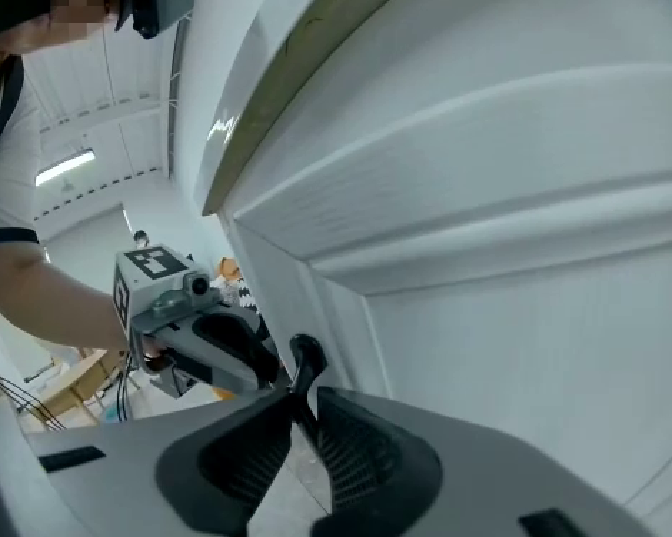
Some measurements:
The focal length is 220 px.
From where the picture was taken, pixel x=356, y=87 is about 0.115m away.
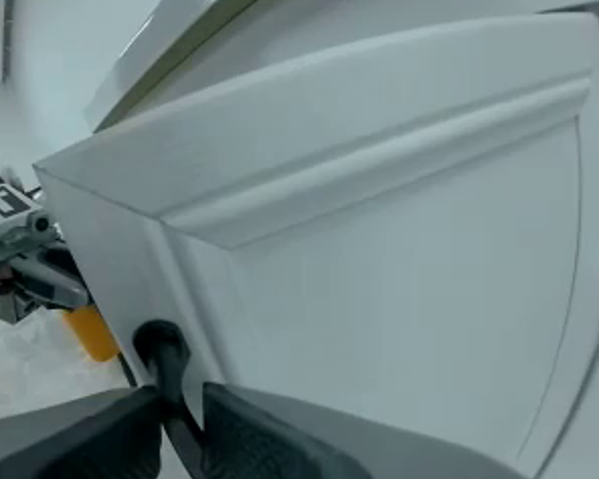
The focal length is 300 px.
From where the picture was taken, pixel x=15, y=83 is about 2.269m away.
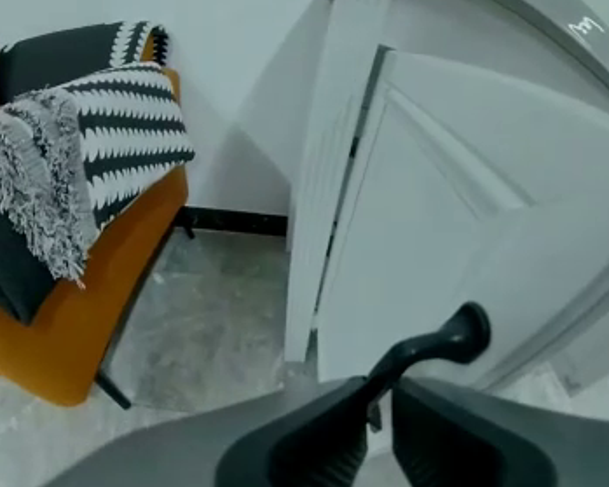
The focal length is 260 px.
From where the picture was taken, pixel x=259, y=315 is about 0.824m away.
